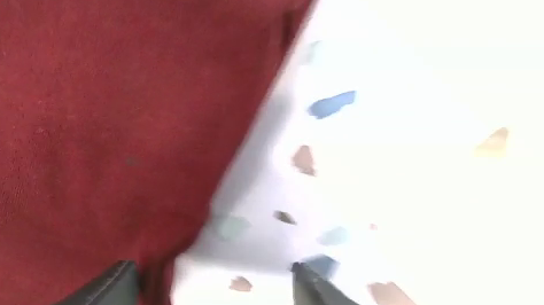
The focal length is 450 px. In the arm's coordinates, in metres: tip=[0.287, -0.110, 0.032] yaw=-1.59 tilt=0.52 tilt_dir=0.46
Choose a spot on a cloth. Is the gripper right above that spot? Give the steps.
Cloth: at (68, 72)
Spot straight below the gripper: (229, 243)
Offset right in the picture ≈ -0.052 m
Offset up in the picture ≈ 0.061 m
Picture right, in the arm's axes = (cos(yaw), sin(yaw)) = (cos(-1.59), sin(-1.59)) = (-0.019, -1.000)
Picture up, in the arm's axes = (-sin(yaw), cos(yaw)) = (1.000, -0.019)
Move = offset right × picture right + offset up × picture up = -0.052 × (-0.019, -1.000) + 0.061 × (1.000, -0.019) = (0.062, 0.051) m
Target = tip + move = (0.287, -0.110) + (0.062, 0.051) = (0.349, -0.059) m
Distance to move = √(0.062² + 0.051²) = 0.080 m
Lined up (within 0.02 m)? 0.080 ≥ 0.02, so no
